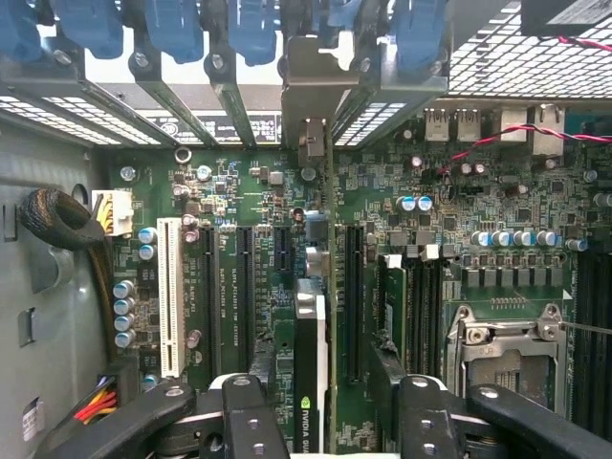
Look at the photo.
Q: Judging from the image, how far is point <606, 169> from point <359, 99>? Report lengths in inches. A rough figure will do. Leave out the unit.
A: 8
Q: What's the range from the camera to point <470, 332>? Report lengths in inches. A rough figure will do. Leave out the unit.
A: 9
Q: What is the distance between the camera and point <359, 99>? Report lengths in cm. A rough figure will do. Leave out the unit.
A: 12
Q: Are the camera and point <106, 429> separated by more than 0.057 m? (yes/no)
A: yes
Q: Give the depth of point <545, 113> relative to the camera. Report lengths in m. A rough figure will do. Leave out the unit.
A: 0.19
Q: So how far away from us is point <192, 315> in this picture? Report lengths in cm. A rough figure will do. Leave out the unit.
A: 21
